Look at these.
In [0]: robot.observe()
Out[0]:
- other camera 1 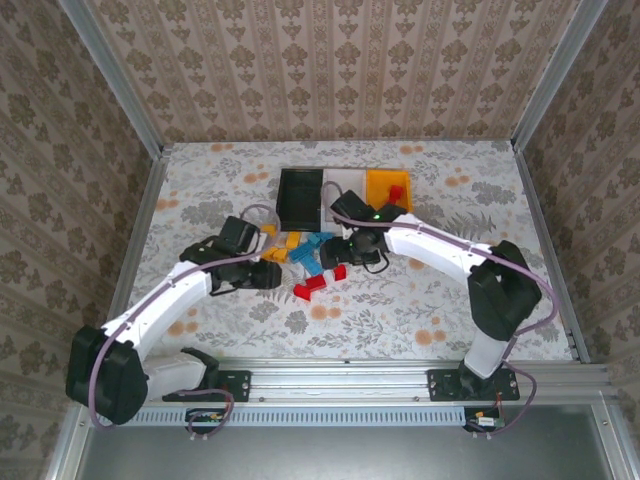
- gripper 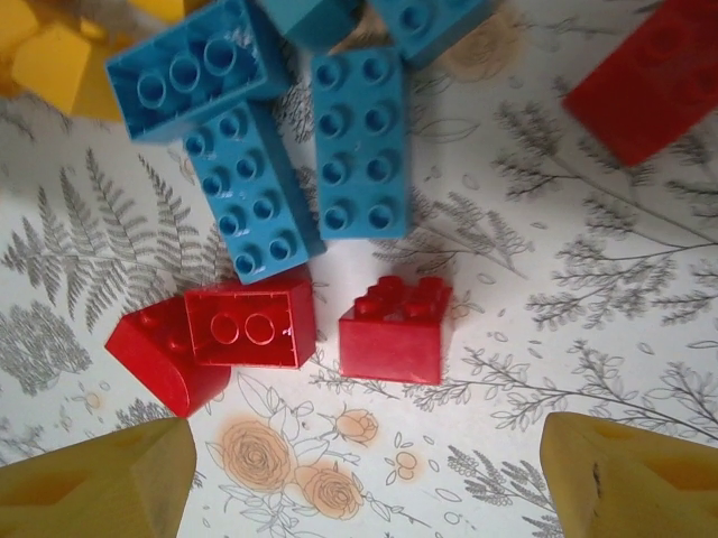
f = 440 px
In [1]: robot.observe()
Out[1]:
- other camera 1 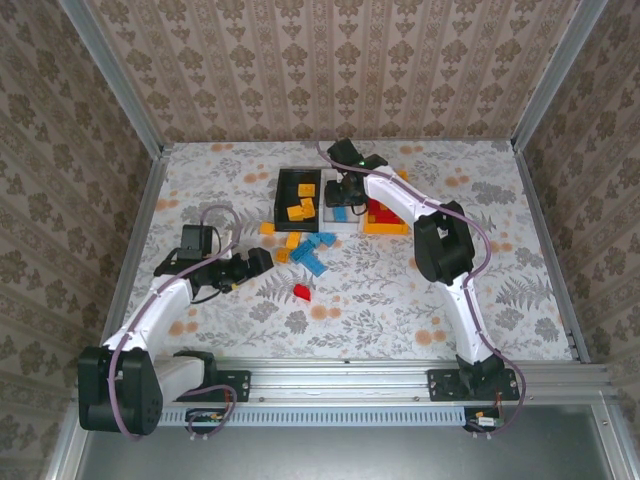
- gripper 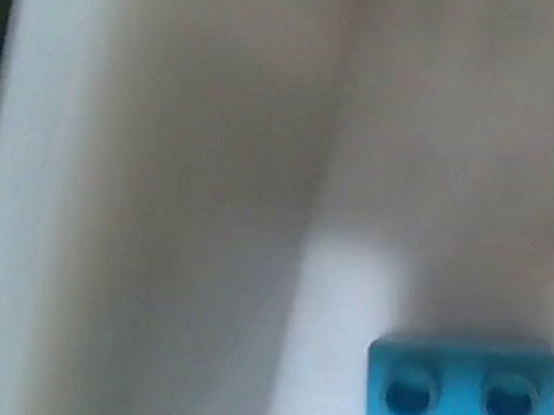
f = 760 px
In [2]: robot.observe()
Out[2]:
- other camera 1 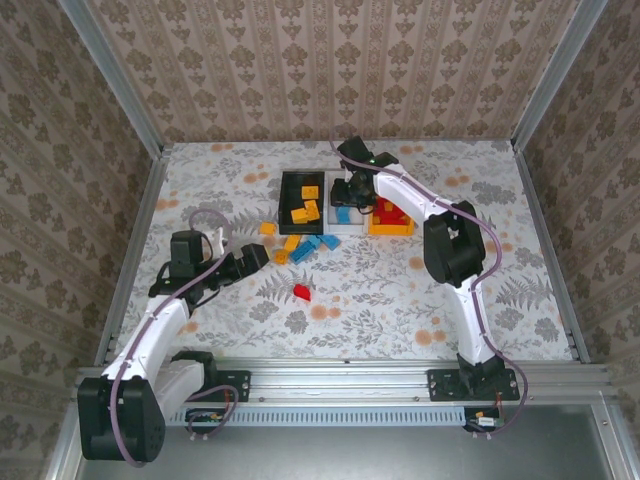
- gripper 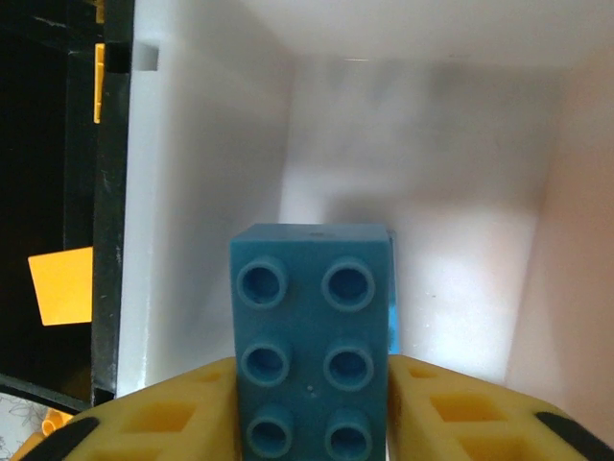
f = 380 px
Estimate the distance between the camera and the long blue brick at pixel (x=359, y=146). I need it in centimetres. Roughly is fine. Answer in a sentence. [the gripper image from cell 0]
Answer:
The distance from the camera to the long blue brick at pixel (x=359, y=146) is 15 centimetres.
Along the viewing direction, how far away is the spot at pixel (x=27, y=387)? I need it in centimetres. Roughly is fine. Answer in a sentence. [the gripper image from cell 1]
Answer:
From the look of it, the spot at pixel (x=27, y=387) is 8 centimetres from the camera.
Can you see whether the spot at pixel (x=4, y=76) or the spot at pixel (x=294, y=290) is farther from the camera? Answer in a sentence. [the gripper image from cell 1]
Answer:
Of the spot at pixel (x=4, y=76) and the spot at pixel (x=294, y=290), the one with the larger depth is the spot at pixel (x=294, y=290).
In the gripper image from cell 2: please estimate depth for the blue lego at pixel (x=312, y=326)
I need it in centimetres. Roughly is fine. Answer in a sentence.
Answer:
The z-distance from the camera to the blue lego at pixel (x=312, y=326) is 8 centimetres.
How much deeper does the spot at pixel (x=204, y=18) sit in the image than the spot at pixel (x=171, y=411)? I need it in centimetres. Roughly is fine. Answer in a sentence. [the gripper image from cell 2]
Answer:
Measured from the camera, the spot at pixel (x=204, y=18) sits behind the spot at pixel (x=171, y=411) by 3 centimetres.
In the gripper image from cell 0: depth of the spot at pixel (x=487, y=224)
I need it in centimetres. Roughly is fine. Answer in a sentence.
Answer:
In camera coordinates, the spot at pixel (x=487, y=224) has a depth of 16 centimetres.
